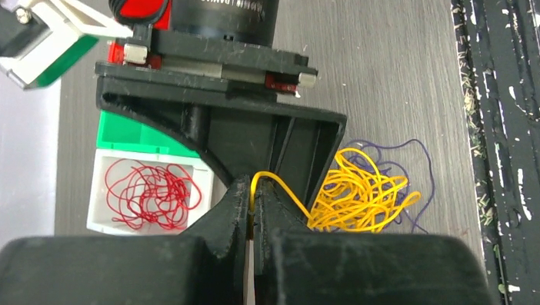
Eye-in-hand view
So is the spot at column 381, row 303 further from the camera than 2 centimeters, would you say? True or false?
true
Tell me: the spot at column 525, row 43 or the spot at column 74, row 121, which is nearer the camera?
the spot at column 525, row 43
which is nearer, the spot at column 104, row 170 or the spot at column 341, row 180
the spot at column 341, row 180
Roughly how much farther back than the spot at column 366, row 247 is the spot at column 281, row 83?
13.3 centimeters
